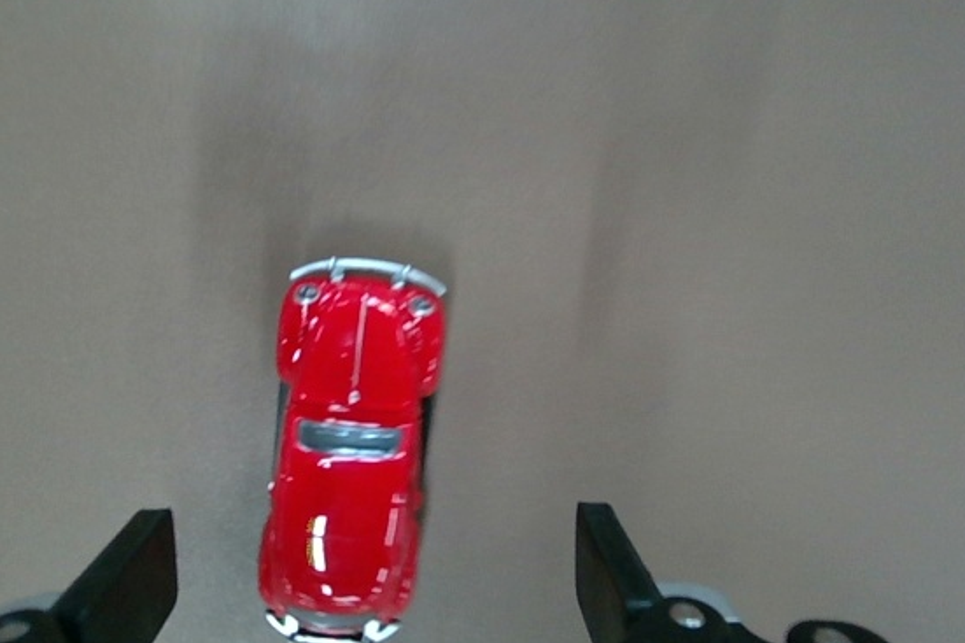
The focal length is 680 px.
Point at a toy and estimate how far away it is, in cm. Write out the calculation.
Pixel: (359, 335)
Endpoints: (276, 446), (424, 459)
Size in the image = √((424 − 276)² + (459 − 446)²) = 149 px
Real size ≈ 3.9 cm
Distance from the camera = focal length × real size ÷ size in the image = 680 × 3.9 ÷ 149 = 17.8 cm
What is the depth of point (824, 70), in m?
0.192
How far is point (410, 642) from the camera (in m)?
0.208
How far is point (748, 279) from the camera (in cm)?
20.0
